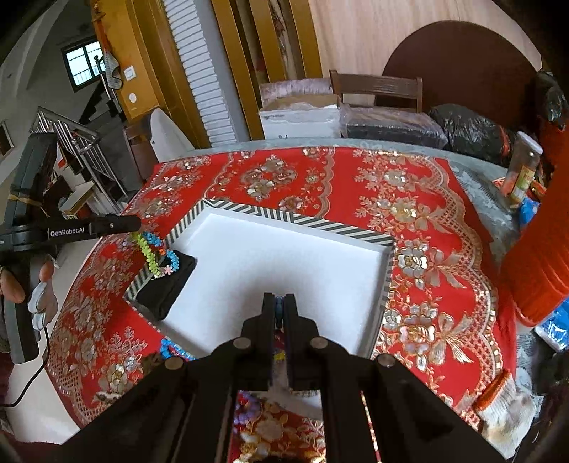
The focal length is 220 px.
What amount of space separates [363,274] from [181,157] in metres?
0.665

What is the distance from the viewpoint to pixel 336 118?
21.78 inches

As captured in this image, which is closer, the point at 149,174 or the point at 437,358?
the point at 437,358

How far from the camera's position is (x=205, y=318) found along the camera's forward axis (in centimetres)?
26.6

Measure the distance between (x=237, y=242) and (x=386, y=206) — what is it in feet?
0.858

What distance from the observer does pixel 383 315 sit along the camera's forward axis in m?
0.193

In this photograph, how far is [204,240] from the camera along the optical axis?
1.196 ft

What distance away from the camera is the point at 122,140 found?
228.7 centimetres

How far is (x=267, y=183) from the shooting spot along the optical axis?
44.4 centimetres

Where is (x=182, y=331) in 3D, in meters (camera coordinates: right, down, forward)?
(-0.123, 0.117, 0.258)

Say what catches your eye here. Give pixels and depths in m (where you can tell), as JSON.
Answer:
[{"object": "green-and-blue flower bracelet", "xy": [150, 249]}, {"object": "black pouch", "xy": [167, 285], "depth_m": 0.283}]

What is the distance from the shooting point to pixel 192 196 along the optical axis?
477mm

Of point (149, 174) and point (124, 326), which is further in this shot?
point (149, 174)

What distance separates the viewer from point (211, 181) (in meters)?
0.504

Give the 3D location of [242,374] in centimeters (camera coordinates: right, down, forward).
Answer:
(-1.2, 4.8, 6.9)

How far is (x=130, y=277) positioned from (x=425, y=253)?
1.652ft

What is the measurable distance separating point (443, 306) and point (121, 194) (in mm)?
2766
